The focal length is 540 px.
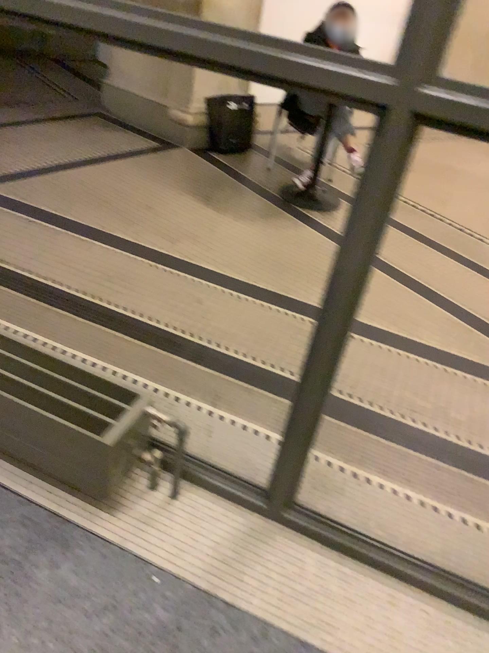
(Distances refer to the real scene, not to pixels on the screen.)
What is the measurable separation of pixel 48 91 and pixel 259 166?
232cm

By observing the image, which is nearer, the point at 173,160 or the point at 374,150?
the point at 374,150

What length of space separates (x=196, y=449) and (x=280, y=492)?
39 centimetres

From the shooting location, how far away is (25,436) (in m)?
1.44

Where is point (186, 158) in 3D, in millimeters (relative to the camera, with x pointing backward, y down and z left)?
(-3947, -1178, 422)

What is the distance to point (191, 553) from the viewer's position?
4.56 ft

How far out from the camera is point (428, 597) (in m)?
1.41

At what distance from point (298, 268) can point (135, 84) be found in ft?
7.87

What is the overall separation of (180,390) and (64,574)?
767 millimetres

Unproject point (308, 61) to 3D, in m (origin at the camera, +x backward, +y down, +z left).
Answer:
(-0.96, -0.46, -0.11)

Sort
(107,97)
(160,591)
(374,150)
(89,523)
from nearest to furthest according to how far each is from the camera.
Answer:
(374,150) → (160,591) → (89,523) → (107,97)

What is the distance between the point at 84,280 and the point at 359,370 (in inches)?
50.6

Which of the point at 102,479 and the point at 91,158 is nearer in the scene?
the point at 102,479

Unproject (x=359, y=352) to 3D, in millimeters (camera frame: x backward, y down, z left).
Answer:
(-1980, 119, -424)

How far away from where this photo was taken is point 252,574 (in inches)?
54.1

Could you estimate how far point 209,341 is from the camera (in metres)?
2.19

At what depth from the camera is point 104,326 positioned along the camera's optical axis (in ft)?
7.06

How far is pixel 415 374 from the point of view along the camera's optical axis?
196cm

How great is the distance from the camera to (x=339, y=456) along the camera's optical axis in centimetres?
177

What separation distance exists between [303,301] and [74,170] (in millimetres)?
1868

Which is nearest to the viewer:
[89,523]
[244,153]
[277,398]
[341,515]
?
[89,523]

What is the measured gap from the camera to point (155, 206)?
3148 millimetres

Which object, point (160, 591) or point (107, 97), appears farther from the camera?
point (107, 97)
